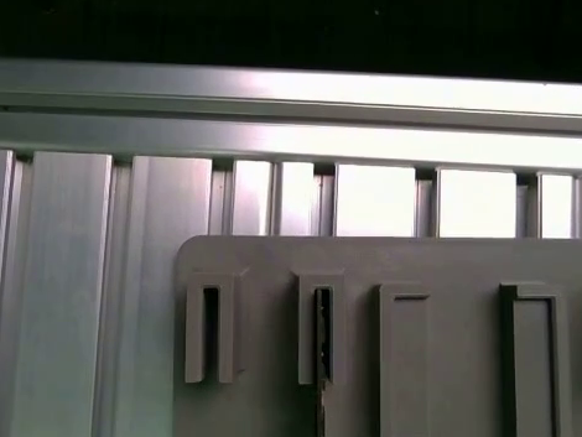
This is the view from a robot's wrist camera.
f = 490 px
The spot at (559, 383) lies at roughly 6.6 in from the camera.
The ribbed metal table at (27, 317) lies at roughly 7.1 in from the camera.
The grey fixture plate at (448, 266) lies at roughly 7.1 in from the camera.
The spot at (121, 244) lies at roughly 7.3 in from the camera.
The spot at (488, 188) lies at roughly 7.6 in from the camera.
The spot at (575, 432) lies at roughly 7.0 in from the camera.
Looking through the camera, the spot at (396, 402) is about 6.5 in away.
